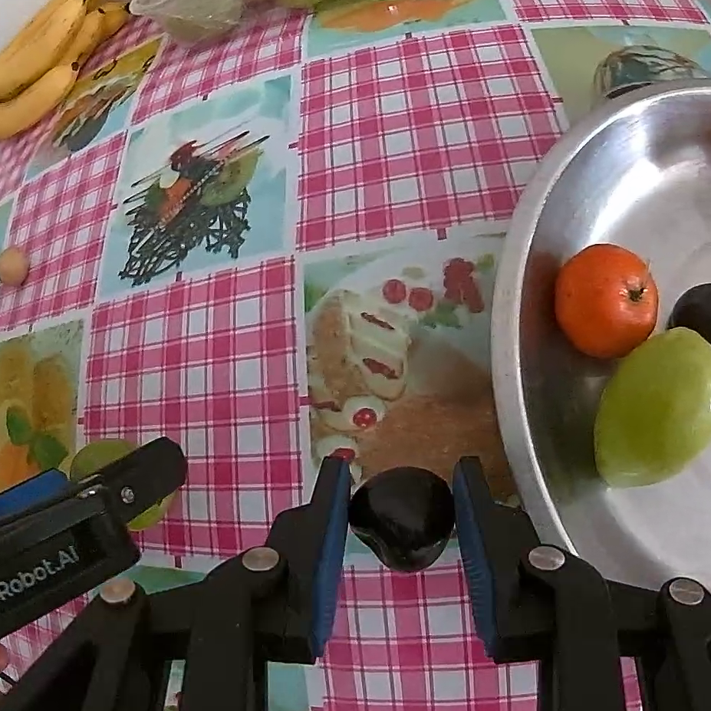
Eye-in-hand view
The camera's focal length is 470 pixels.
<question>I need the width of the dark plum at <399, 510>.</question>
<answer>1 inch</answer>
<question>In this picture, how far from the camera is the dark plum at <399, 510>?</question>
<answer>4 inches</answer>
